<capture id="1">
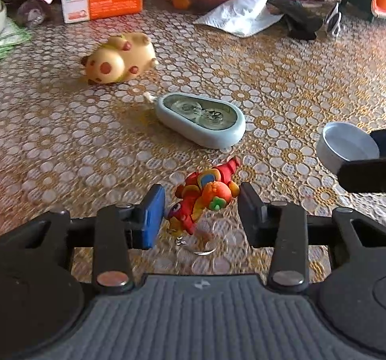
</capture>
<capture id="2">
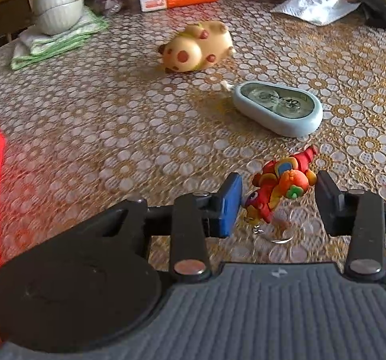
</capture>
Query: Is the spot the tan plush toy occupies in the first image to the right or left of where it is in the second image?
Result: left
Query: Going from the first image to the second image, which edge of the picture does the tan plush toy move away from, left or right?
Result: left
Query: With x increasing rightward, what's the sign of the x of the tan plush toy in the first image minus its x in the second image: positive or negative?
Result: negative
